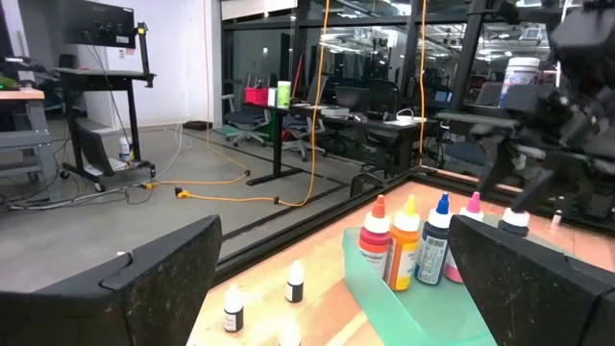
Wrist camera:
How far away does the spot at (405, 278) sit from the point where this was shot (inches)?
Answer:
14.5
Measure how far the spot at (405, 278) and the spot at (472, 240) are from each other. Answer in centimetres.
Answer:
30.0
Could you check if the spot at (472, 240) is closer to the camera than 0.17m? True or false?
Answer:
True
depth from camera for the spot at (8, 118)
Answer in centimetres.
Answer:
206.3
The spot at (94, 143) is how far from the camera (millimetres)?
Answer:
2474
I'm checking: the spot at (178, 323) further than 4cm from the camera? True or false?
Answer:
True
